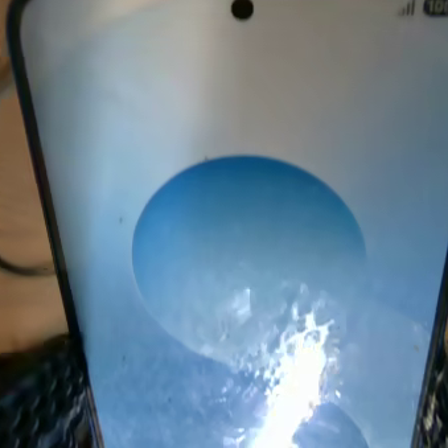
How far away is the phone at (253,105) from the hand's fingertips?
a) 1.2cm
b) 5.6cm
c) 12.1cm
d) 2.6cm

b

